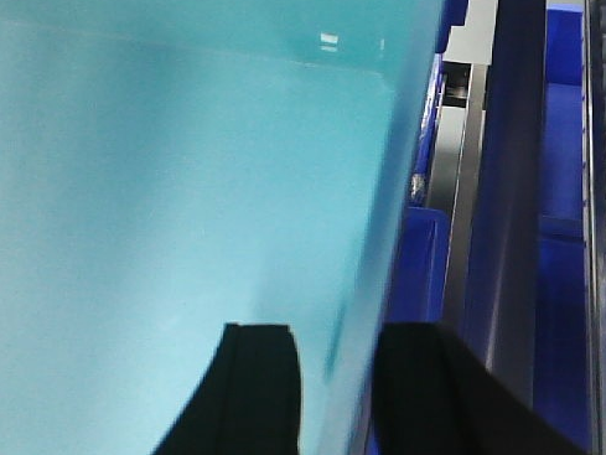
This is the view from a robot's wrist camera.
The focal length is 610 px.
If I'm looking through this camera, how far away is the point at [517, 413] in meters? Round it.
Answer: 0.09 meters
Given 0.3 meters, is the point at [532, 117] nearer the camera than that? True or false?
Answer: False
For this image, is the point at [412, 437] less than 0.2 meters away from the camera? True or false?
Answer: True
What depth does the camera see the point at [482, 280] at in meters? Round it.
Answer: 0.37 meters
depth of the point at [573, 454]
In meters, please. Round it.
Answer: 0.08 meters
